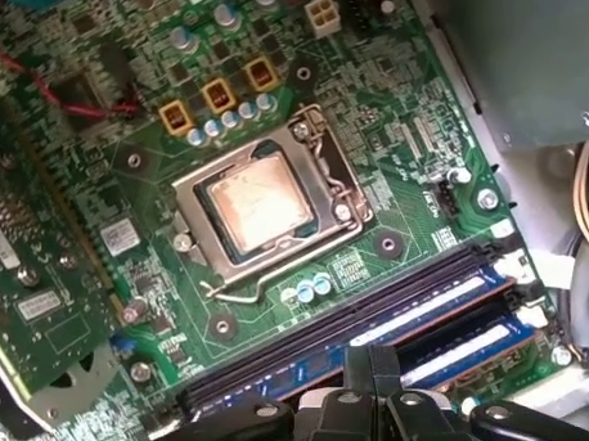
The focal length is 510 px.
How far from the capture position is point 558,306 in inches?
7.88

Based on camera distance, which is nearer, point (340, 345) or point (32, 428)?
point (32, 428)

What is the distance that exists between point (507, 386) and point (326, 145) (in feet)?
0.41

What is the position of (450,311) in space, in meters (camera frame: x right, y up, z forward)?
(0.055, -0.032, 0.174)

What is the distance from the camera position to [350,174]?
198mm

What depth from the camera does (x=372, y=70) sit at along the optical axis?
0.649 ft

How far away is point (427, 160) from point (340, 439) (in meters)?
0.13

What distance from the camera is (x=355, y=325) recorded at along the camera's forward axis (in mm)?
200

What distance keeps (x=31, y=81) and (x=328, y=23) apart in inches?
4.67

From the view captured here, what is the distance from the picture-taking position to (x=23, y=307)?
0.15 m

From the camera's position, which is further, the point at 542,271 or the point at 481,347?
the point at 542,271

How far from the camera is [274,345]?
0.20 metres

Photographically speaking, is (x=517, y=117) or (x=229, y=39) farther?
(x=229, y=39)

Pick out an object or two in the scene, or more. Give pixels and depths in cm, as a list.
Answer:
- processor [257, 197]: 19.9 cm
- green motherboard [149, 170]: 20.6 cm

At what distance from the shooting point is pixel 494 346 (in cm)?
17.6

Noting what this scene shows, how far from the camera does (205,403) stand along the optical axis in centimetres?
20.5

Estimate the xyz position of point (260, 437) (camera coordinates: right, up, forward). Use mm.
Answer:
(-7, -45, 105)

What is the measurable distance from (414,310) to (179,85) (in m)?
0.13
